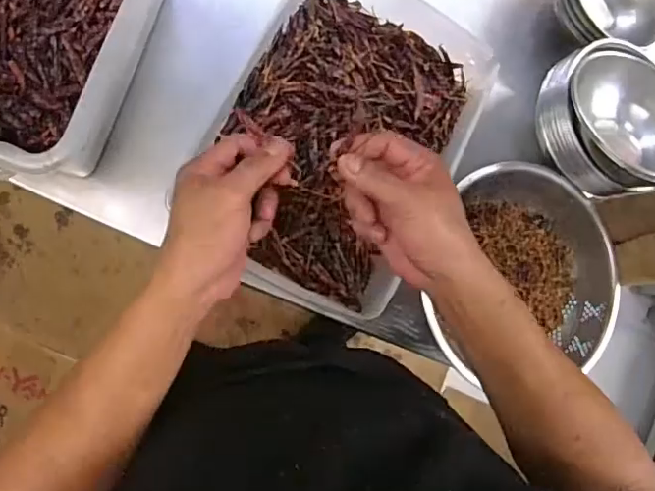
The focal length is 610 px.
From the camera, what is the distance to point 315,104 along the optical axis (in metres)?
0.661

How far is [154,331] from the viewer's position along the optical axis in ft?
1.380

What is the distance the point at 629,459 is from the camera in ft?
1.376

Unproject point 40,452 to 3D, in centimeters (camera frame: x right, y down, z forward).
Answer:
(-19.5, 14.5, 36.4)

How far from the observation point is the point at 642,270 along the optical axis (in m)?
0.638

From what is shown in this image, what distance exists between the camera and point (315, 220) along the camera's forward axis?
66.1 cm

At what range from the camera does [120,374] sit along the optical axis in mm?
403

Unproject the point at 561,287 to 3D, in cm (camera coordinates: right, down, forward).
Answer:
(28.3, 5.1, 69.2)

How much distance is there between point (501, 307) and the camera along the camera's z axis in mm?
459

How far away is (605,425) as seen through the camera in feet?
1.398

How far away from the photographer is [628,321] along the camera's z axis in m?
1.772
